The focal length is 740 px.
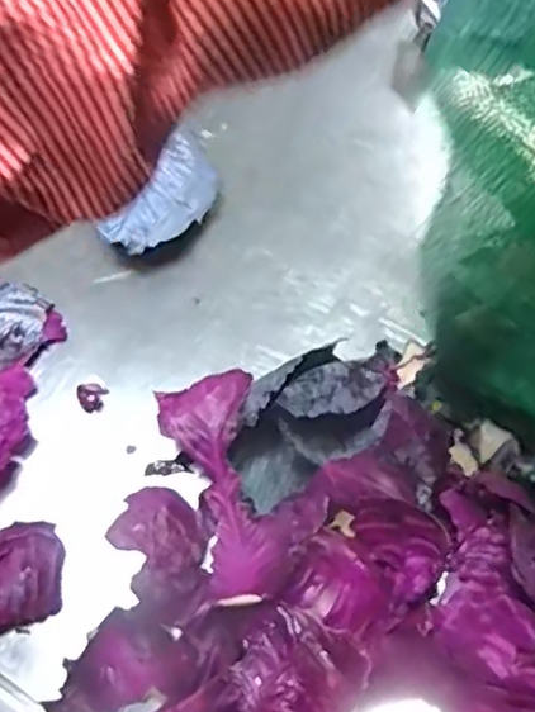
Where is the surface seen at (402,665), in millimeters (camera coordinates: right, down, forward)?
(96, 221, 514)

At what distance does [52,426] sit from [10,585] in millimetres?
146

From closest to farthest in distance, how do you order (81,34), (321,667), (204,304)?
(81,34), (321,667), (204,304)

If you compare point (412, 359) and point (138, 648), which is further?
point (412, 359)

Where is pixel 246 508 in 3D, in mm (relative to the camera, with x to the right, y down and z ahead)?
(-17, 123, 590)

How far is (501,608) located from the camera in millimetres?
531

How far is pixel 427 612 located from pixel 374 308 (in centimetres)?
29.3

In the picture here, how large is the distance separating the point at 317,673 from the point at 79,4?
1.398ft

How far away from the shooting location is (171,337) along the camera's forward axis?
69.5cm

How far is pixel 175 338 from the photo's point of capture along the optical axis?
69.3 cm

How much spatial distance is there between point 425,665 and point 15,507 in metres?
0.36

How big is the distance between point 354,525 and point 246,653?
127 millimetres

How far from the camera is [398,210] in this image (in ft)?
2.45

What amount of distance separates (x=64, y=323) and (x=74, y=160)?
48.5cm

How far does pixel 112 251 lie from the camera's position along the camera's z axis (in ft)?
2.49

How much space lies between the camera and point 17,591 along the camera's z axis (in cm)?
57.7

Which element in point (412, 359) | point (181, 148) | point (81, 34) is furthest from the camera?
point (181, 148)

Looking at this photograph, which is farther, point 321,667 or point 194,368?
point 194,368

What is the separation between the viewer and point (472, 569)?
1.764ft

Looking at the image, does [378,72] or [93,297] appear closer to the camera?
[93,297]

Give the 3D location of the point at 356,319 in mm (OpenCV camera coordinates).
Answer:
(84, -33, 698)

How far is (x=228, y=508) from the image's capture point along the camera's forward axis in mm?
583

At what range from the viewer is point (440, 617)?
1.693 feet
